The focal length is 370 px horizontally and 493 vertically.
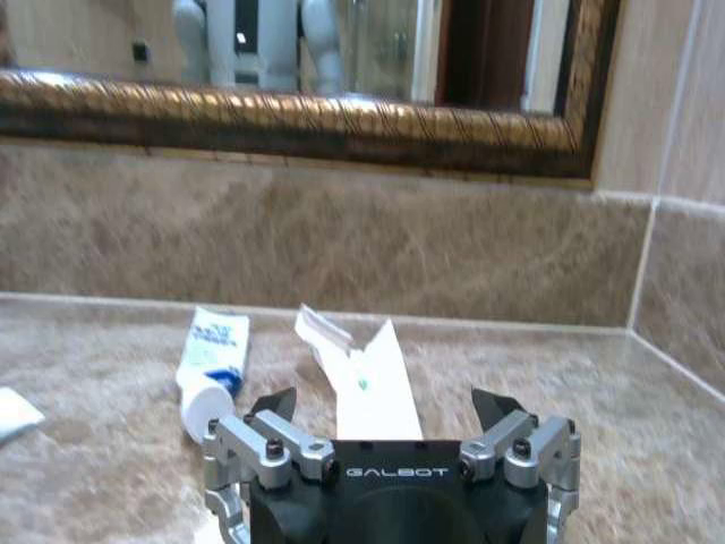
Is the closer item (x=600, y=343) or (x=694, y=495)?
(x=694, y=495)

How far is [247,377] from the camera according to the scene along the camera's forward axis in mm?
313

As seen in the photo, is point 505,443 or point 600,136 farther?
point 600,136

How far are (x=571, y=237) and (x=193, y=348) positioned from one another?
1.327 feet

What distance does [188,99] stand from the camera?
14.52 inches

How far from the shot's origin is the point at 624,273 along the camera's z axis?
16.86 inches

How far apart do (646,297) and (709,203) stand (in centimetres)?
9.3

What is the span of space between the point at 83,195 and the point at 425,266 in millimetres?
377

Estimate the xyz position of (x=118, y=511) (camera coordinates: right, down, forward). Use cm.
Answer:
(-13.2, 9.4, 19.8)

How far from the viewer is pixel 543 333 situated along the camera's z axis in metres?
0.424

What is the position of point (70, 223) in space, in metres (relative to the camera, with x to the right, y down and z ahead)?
(-0.319, -0.045, 0.401)

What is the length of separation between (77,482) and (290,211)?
25.6 centimetres

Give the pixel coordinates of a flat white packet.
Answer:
(368,387)

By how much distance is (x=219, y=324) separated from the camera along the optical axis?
1.161ft

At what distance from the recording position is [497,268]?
42.5cm

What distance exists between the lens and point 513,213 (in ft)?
1.353

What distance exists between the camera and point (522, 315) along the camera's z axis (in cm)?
43.7

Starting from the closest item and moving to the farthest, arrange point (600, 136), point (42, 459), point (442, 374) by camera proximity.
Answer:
point (42, 459)
point (442, 374)
point (600, 136)
